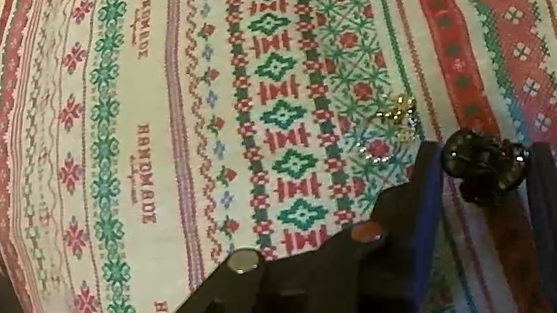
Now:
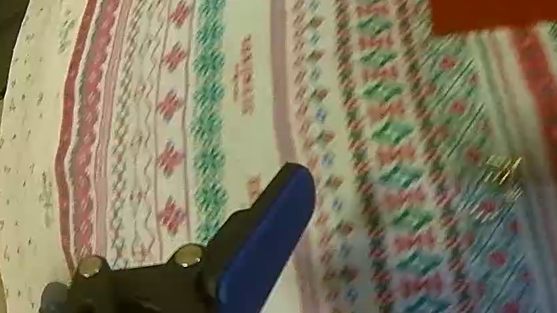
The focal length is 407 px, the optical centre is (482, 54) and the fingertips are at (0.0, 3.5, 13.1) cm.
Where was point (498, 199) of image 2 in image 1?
[391, 139]
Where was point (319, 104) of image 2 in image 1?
[207, 40]
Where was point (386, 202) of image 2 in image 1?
[267, 144]
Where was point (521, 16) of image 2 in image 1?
out of view
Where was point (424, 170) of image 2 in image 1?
[307, 108]
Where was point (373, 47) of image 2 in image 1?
out of view
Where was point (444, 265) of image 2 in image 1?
[331, 217]
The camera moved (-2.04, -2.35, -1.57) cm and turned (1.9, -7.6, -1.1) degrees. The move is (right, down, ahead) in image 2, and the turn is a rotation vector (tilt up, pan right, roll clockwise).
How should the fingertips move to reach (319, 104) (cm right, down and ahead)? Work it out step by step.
Same point in image 1: (207, 40)
Lens distortion: too large to triangulate
Estimated depth: about 16.2 cm
Right of the camera: about -6.9 cm
Down from the camera: about 2.1 cm
From the fingertips = (right, down, depth) - fingertips = (-6.9, 2.1, 16.2) - (0.0, 3.5, 13.1) = (-6.9, -1.4, 3.1) cm
Between the fingers? no
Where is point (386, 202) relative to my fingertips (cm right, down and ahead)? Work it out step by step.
Same point in image 1: (267, 144)
Lens distortion: too large to triangulate
Estimated depth: about 14.7 cm
Right of the camera: about -3.7 cm
Down from the camera: about 5.8 cm
From the fingertips = (right, down, depth) - fingertips = (-3.7, 5.8, 14.7) - (0.0, 3.5, 13.1) = (-3.7, 2.3, 1.6) cm
Between the fingers? no
